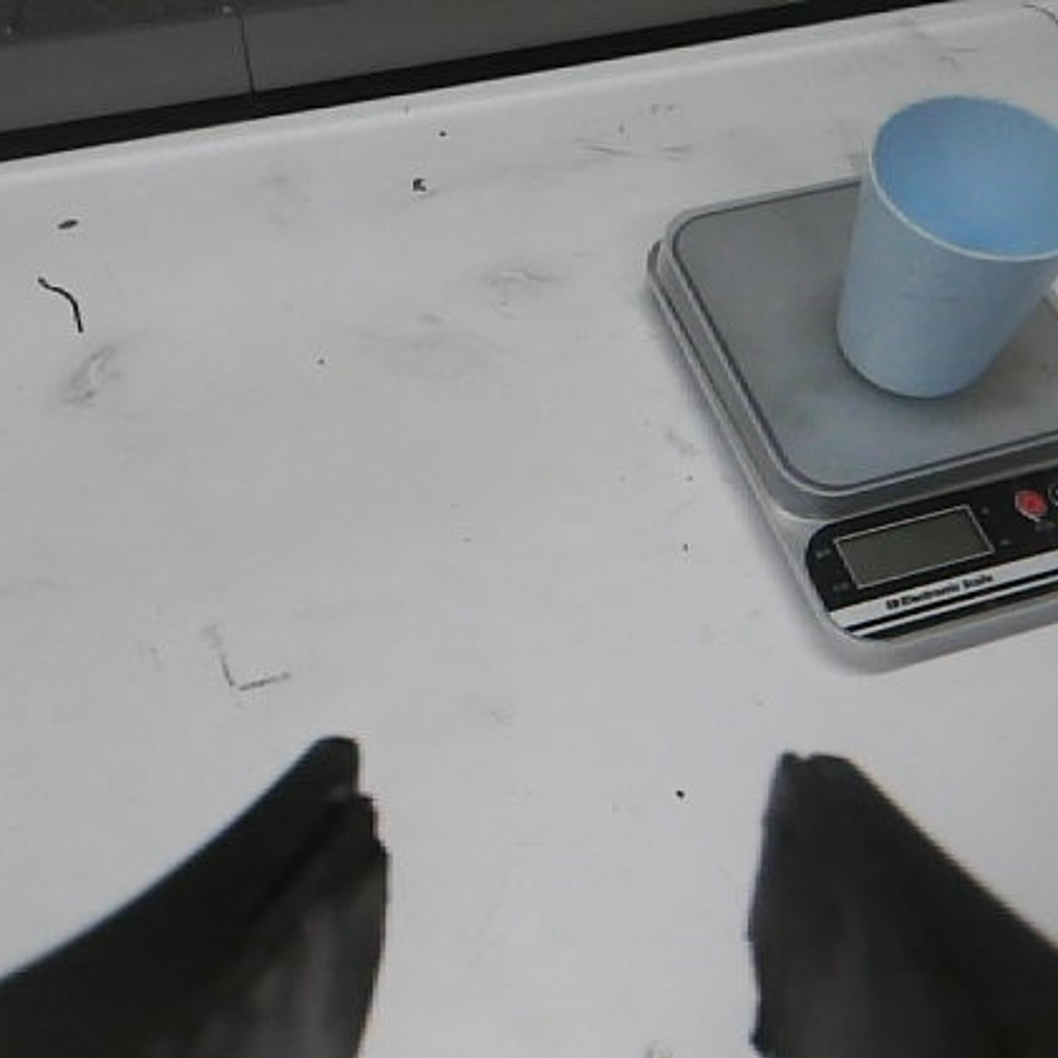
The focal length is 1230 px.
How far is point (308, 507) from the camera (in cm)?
45.2
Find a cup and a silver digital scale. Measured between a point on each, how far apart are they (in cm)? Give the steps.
Cup: at (981, 200), depth ≈ 43.6 cm
Silver digital scale: at (991, 510), depth ≈ 44.8 cm
Offset across the image ≈ 10.9 cm
Depth offset = 44.8 - 43.6 = 1.2 cm
Total distance = sqrt(offset across the image^2 + depth offset^2) = sqrt(10.9^2 + 1.2^2) = 11.0 cm
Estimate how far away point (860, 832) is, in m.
0.102
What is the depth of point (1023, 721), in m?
0.427
